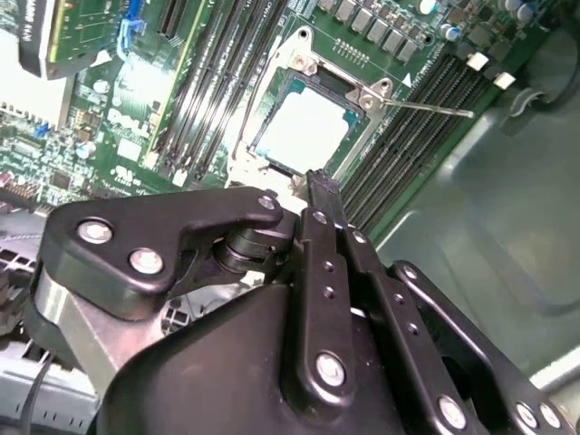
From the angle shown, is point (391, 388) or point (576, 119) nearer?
point (391, 388)

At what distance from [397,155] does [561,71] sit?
9.3cm

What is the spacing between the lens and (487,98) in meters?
0.215

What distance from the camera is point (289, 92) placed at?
0.210 m

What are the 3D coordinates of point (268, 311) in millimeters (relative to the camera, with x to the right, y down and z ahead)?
(-4, 21, 80)

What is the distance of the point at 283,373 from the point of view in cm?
6.6

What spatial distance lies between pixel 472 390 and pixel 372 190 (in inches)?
6.59

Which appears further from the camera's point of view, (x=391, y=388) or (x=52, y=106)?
(x=52, y=106)

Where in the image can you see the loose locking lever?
(430,106)

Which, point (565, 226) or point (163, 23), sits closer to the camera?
point (565, 226)

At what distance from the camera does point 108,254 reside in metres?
0.068

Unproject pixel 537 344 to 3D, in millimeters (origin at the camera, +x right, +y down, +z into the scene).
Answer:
(97, 51, 138)

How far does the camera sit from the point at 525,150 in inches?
7.34

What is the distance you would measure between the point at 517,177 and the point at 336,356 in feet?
0.544

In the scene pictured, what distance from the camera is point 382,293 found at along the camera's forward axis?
97 mm

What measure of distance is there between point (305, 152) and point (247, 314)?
0.540 ft

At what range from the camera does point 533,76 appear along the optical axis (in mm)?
199

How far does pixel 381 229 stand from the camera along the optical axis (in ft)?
0.875
